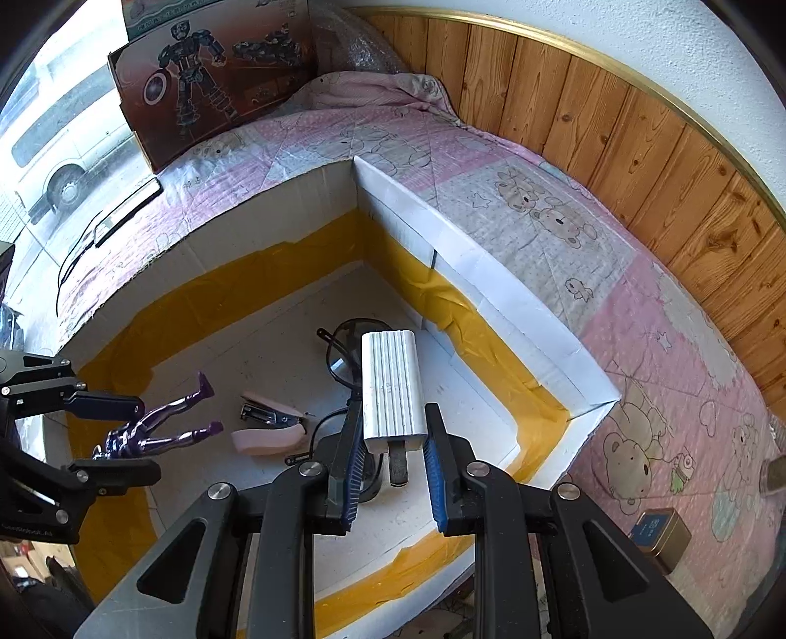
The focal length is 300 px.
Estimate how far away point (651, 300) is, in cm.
28.4
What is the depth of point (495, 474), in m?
0.077
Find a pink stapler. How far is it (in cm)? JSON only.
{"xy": [270, 418], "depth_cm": 20.3}
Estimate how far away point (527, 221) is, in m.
0.334
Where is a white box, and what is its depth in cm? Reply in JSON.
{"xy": [491, 275], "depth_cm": 14.6}
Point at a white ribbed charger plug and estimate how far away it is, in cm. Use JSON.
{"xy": [391, 389], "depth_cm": 10.6}
